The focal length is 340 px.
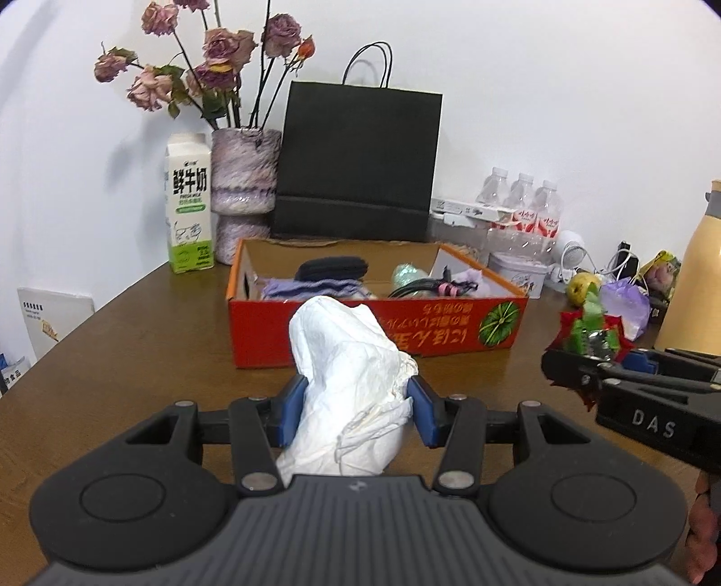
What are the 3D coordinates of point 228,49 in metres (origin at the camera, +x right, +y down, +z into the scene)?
(-0.181, -0.346, 0.344)

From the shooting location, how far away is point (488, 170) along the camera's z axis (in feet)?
2.014

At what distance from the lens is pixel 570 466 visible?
5.6cm

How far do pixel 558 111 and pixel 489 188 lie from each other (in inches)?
10.23

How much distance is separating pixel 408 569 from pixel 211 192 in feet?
1.910

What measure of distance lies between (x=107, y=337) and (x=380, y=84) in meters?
0.614

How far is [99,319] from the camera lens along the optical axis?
34.1 cm

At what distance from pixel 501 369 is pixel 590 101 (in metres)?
0.675

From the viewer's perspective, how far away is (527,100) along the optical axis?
1.799ft

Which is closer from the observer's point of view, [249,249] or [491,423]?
[491,423]

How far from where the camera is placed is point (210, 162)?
0.484 meters

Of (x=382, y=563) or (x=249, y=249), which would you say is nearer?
(x=382, y=563)

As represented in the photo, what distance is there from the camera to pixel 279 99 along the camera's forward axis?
1.829 ft

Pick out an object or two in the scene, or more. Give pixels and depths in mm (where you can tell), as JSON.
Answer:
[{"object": "cream jug", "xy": [695, 270]}, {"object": "brown wooden table", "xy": [135, 360], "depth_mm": 285}, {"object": "crumpled white tissue wad", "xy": [349, 387], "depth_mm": 129}, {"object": "black paper carrier bag", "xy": [356, 162], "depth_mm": 510}, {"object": "open red cardboard box", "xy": [450, 336], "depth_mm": 349}]

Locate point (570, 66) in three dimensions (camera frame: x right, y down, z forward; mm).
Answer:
(472, -522, 502)

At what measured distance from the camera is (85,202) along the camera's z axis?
61.0 centimetres

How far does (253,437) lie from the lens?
0.255 ft

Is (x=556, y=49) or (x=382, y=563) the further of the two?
(x=556, y=49)
